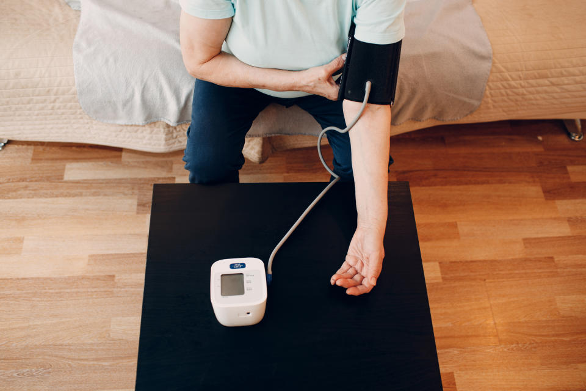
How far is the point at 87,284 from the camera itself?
3.88 feet

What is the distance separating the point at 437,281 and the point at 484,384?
292 millimetres

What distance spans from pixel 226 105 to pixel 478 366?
0.96 m

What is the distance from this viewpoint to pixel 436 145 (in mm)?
1502

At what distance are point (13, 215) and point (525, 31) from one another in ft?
5.20

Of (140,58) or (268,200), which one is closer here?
(268,200)

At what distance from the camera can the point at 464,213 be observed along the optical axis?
1377mm

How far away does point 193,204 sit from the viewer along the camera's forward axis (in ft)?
2.63

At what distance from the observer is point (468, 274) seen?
1.28 m

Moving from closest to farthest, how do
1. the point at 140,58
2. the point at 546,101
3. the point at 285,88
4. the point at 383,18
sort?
the point at 383,18 < the point at 285,88 < the point at 140,58 < the point at 546,101

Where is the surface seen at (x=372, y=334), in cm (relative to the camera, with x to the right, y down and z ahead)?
(13, 23, 68)

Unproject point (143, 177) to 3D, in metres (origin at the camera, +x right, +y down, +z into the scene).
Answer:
(-0.48, -0.06, 1.36)

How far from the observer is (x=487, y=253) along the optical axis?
1.32 meters

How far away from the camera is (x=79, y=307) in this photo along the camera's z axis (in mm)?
1149

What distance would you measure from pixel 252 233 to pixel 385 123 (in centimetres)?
33

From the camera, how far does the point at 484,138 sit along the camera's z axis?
1.54m

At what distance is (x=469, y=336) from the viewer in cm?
118

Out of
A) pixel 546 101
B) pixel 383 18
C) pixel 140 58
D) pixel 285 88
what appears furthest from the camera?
pixel 546 101

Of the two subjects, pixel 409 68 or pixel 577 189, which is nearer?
pixel 409 68

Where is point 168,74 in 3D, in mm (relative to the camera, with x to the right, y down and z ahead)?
(-315, -307, 1068)

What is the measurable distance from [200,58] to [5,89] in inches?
23.6

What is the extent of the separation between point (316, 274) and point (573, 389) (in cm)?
91
